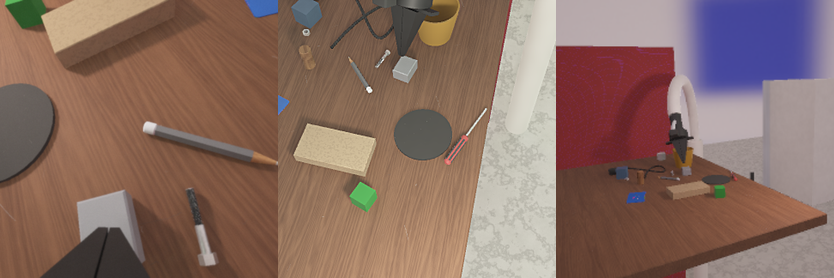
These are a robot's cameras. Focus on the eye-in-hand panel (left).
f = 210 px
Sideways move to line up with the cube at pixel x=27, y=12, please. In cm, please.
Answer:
Probably 10.8 centimeters left.
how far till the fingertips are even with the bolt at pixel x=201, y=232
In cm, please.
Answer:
Something like 2.4 centimeters.
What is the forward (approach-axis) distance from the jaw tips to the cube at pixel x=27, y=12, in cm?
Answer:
Something like 15.7 centimeters.
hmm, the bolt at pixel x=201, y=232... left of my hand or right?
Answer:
Confirmed: right.
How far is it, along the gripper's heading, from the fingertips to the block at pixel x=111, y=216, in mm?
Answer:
The block at pixel x=111, y=216: 21 millimeters.
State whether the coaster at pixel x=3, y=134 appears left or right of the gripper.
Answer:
Left.
